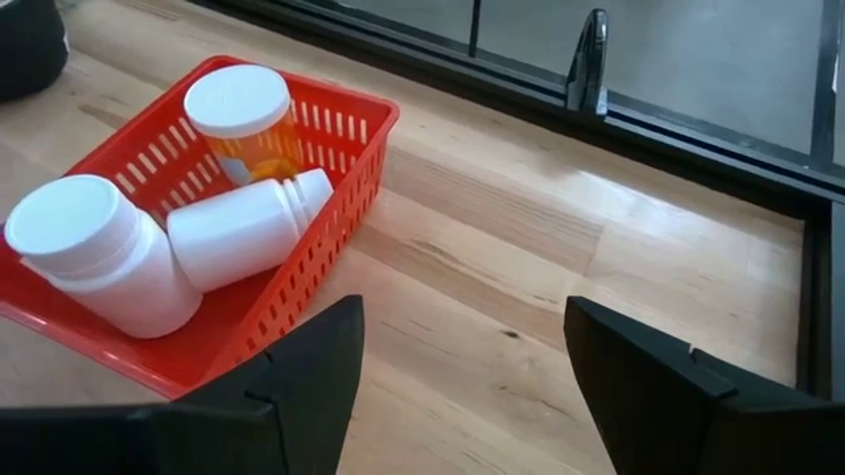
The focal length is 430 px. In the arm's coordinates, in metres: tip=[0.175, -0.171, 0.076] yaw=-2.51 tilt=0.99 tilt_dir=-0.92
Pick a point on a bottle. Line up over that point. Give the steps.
Bottle: at (89, 242)
Spot straight below the gripper: (462, 405)
Gap right in the image ≈ -0.127 m
Gap up in the image ≈ 0.032 m
Image right, in the arm's axes = (cos(yaw), sin(yaw)) = (cos(-2.51), sin(-2.51)) = (-0.807, -0.590)
Image up, in the arm's axes = (-sin(yaw), cos(yaw)) = (0.590, -0.807)
Move = gap right × image right + gap up × image up = -0.127 × (-0.807, -0.590) + 0.032 × (0.590, -0.807) = (0.121, 0.049) m
Target = tip + move = (0.175, -0.171) + (0.121, 0.049) = (0.296, -0.122) m
Length of the move = √(0.121² + 0.049²) = 0.131 m
Already lined up (within 0.02 m)? 0.131 ≥ 0.02, so no
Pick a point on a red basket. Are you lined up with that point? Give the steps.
Red basket: at (153, 158)
Spot straight below the gripper: (462, 405)
Gap right in the image ≈ -0.144 m
Gap up in the image ≈ 0.099 m
Image right, in the arm's axes = (cos(yaw), sin(yaw)) = (cos(-2.51), sin(-2.51)) = (-0.807, -0.590)
Image up, in the arm's axes = (-sin(yaw), cos(yaw)) = (0.590, -0.807)
Move = gap right × image right + gap up × image up = -0.144 × (-0.807, -0.590) + 0.099 × (0.590, -0.807) = (0.175, 0.005) m
Target = tip + move = (0.175, -0.171) + (0.175, 0.005) = (0.350, -0.166) m
Length of the move = √(0.175² + 0.005²) = 0.175 m
Lined up (within 0.02 m)? 0.175 ≥ 0.02, so no
